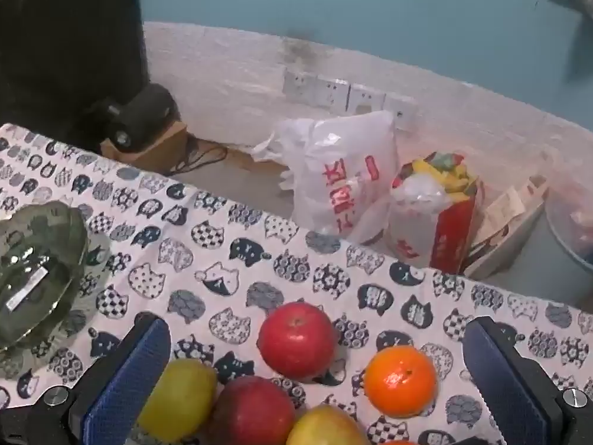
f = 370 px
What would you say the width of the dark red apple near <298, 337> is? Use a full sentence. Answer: The width across the dark red apple near <298, 337> works out to 6.8 cm.
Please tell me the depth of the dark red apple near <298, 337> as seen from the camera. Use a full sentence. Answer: The camera is separated from the dark red apple near <298, 337> by 29.5 cm.
